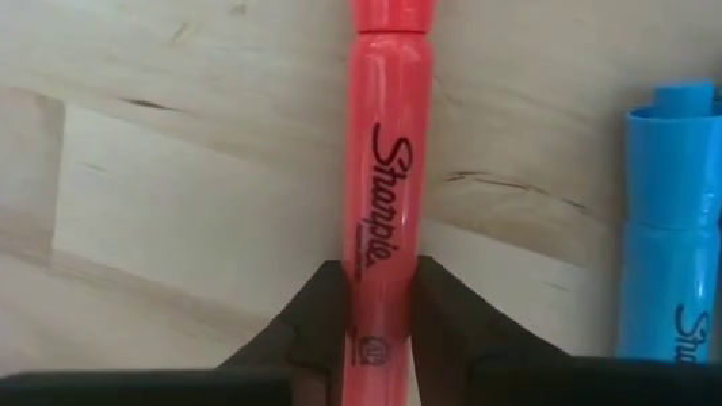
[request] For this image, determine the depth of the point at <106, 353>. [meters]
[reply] That's 0.123 meters.
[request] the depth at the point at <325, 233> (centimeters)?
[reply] Approximately 11.1 centimeters.
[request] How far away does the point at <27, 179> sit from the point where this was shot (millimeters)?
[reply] Its depth is about 106 millimeters.
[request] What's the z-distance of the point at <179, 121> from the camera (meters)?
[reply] Looks like 0.101 meters.
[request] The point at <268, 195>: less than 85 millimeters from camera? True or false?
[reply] false
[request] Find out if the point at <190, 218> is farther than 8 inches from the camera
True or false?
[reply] false
